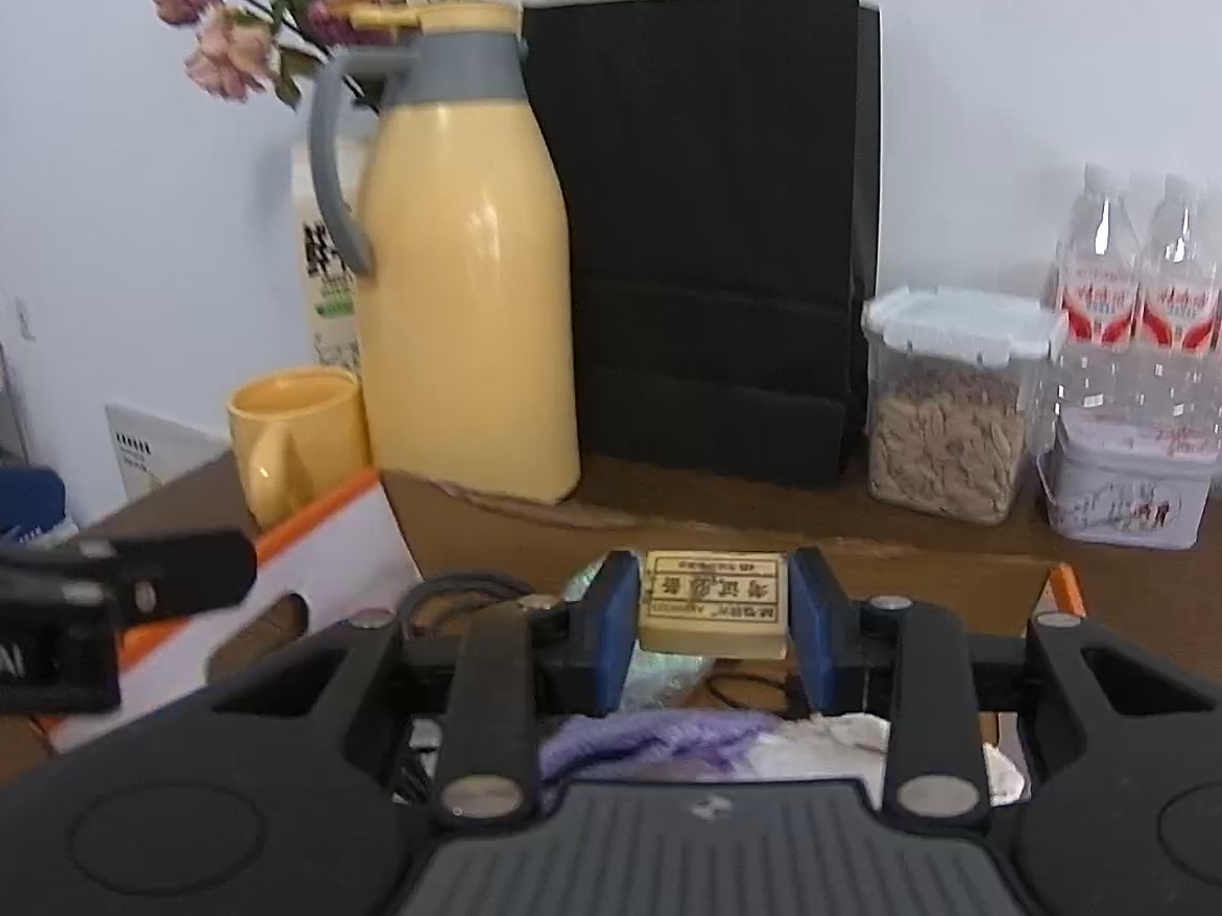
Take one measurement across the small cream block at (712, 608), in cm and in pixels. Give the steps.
Real size ≈ 1.8 cm
Opposite edges: (712, 655), (714, 551)
Apparent size = √((714 − 712)² + (655 − 551)²) = 104 px
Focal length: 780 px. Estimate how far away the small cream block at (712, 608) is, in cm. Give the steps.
Distance = focal length × real size ÷ apparent size = 780 × 1.8 ÷ 104 = 13.5 cm
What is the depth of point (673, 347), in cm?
53.5
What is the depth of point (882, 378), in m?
0.48
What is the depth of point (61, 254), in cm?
99.9
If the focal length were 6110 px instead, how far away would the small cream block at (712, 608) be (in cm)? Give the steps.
Distance = focal length × real size ÷ apparent size = 6110 × 1.8 ÷ 104 = 105.8 cm
